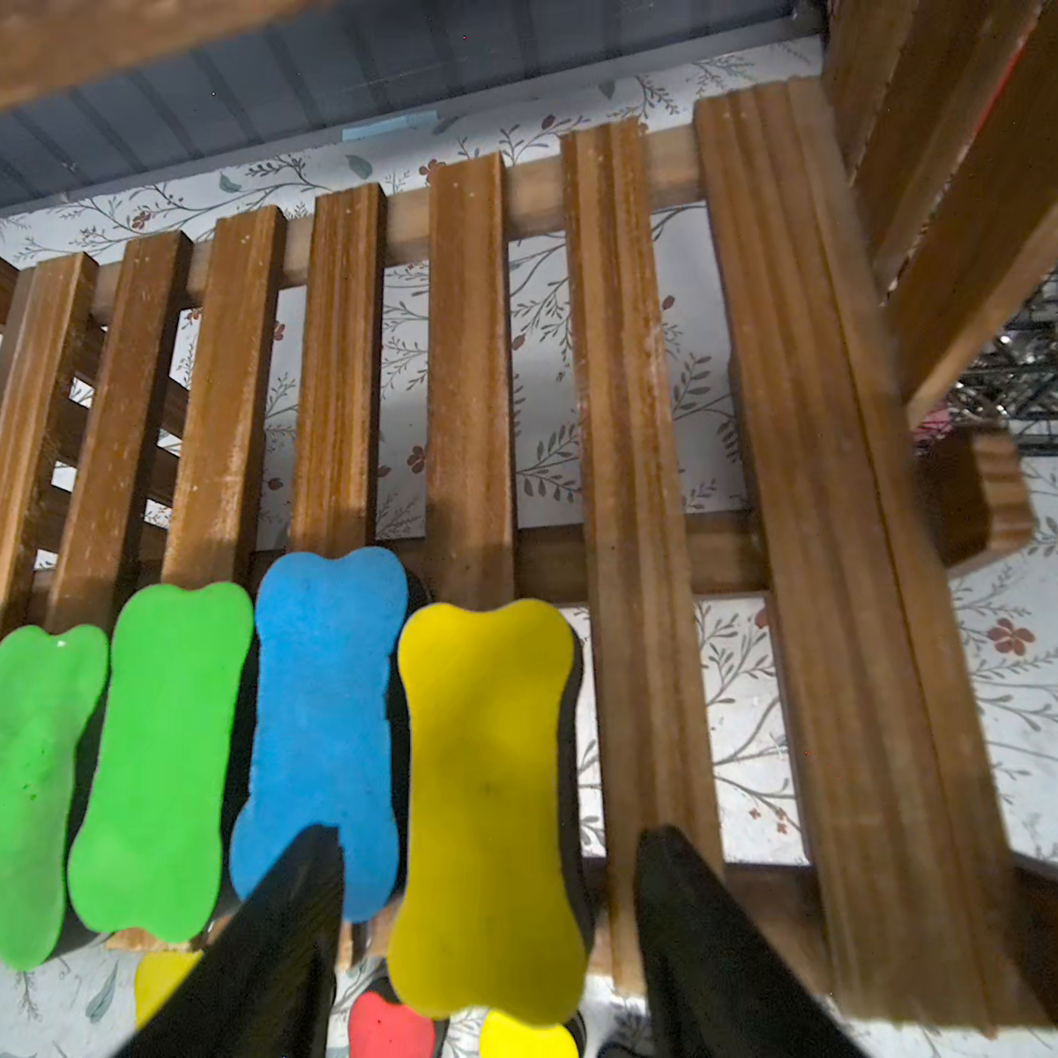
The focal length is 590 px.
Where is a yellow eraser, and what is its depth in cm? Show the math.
Pixel: (484, 733)
Endpoints: (410, 808), (577, 814)
Size in the image = √((577 − 410)² + (814 − 808)²) = 167 px
True size ≈ 3.3 cm
Depth = focal length × true size / size in the image = 590 × 3.3 / 167 = 11.7 cm
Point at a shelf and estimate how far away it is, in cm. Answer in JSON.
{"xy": [626, 459], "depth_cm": 14.9}
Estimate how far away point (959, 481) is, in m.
0.118
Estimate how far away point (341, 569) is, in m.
0.139
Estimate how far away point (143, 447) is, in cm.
19.2
